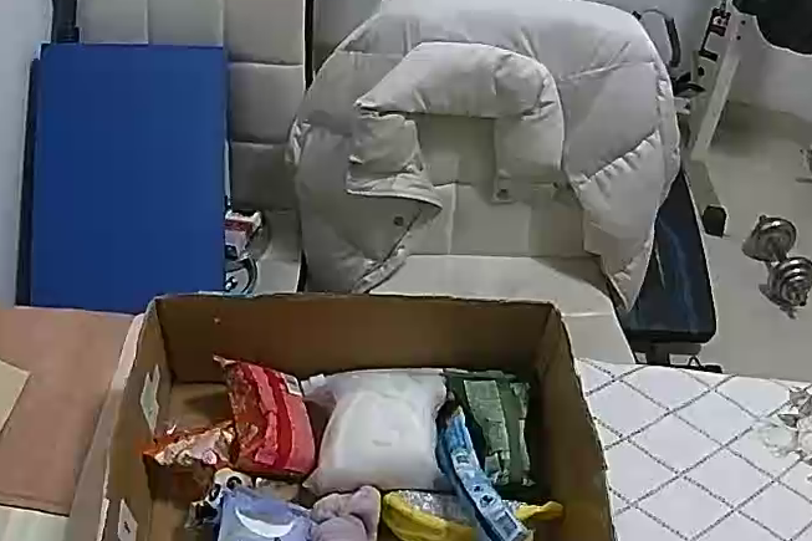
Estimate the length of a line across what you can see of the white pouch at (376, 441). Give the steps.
Physical size ≈ 9.6 cm
Opposite edges: (374, 369), (378, 487)
Apparent size = √((378 - 374)² + (487 - 369)²) = 118 px
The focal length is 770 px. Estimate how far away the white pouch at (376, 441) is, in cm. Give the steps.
Depth = focal length · physical size / apparent size = 770 · 9.6 / 118 = 62.6 cm
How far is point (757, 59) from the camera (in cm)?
204.1
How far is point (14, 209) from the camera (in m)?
1.045
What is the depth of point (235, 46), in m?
1.103
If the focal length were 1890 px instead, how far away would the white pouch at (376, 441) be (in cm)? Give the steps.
Depth = focal length · physical size / apparent size = 1890 · 9.6 / 118 = 153.8 cm
